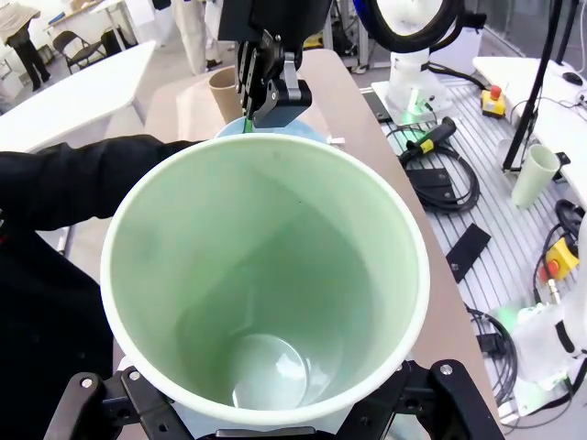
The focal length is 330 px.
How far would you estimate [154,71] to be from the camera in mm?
2914

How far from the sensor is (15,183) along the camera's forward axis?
0.353 metres

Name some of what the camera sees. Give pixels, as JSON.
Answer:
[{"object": "dark chair", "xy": [79, 49]}]

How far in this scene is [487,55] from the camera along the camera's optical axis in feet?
7.788

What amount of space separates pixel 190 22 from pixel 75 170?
226.4 centimetres

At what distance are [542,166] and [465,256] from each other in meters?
0.304

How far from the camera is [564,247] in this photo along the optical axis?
547mm

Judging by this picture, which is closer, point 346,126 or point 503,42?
point 346,126

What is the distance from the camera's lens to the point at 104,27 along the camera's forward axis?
3.210 m

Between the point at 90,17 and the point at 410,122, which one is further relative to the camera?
the point at 90,17

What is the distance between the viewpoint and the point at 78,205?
424 mm

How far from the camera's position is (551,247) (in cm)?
57.4

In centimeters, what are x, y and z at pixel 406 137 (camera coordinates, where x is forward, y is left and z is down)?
(89.6, -34.5, -25.9)

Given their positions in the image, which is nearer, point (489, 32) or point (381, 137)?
point (381, 137)

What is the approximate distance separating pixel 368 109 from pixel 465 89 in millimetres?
544

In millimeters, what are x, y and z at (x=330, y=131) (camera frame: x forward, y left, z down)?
(731, -99, -216)

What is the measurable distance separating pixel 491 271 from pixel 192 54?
99.33 inches

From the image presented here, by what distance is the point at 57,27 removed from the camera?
2975mm
